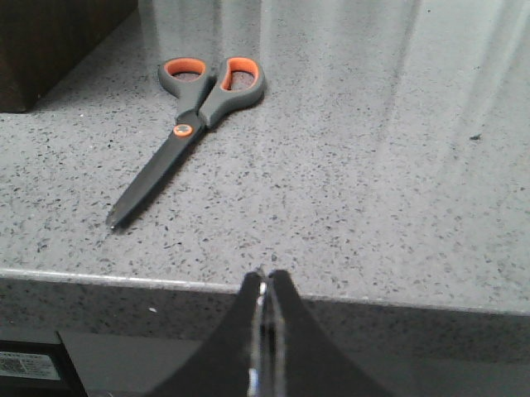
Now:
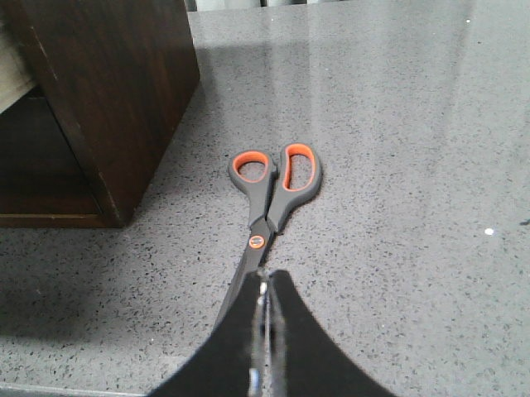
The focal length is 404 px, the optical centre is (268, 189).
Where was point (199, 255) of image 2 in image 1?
[110, 143]
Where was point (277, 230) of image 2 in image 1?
[208, 124]
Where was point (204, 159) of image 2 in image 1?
[132, 65]
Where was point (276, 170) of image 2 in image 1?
[214, 76]
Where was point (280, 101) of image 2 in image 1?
[226, 31]
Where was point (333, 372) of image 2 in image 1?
on the gripper
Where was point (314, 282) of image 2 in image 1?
[247, 173]
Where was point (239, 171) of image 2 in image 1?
[171, 74]
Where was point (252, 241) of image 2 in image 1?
[177, 129]
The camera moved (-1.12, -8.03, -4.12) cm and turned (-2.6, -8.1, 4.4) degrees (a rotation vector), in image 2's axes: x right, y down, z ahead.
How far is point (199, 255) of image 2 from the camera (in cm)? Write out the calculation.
In image 1: (110, 143)
Lens distortion: small
Corrected for the turn = (110, 143) rotated by (2.6, 8.1, -4.4) degrees = (169, 136)
Disparity in y = 136 − 255 = -119 px
Pixels from centre = 136 − 189 = -53 px
Depth = (focal length × move down − pixels from centre × move ahead) / disparity = (404 × (-8.03) − (-53) × (-4.12)) / (-119) = (-3244.12 − 218.36) / (-119) = -3462.48 / (-119) = 29.1 cm
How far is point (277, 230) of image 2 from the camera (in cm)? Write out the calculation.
In image 1: (208, 124)
Lens distortion: small
Corrected for the turn = (208, 124) rotated by (2.6, 8.1, -4.4) degrees = (260, 109)
Disparity in y = 109 − 230 = -121 px
Pixels from centre = 109 − 189 = -80 px
Depth = (focal length × move down − pixels from centre × move ahead) / disparity = (404 × (-8.03) − (-80) × (-4.12)) / (-121) = (-3244.12 − 329.6) / (-121) = -3573.72 / (-121) = 29.5 cm
